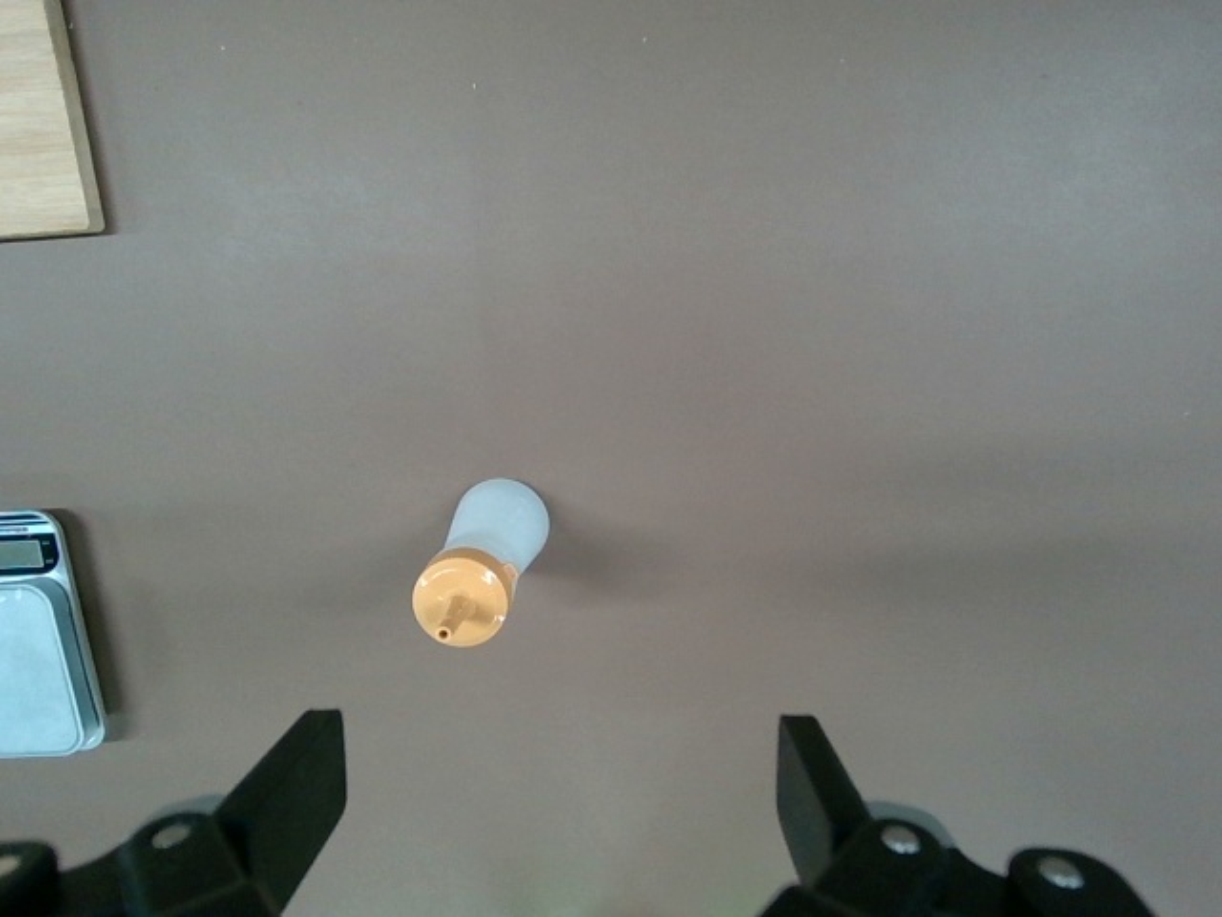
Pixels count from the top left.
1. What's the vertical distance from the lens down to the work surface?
0.535 m.
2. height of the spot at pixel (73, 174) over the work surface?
0.018 m.
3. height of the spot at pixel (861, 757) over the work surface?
0.000 m.
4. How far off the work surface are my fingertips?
0.388 m.
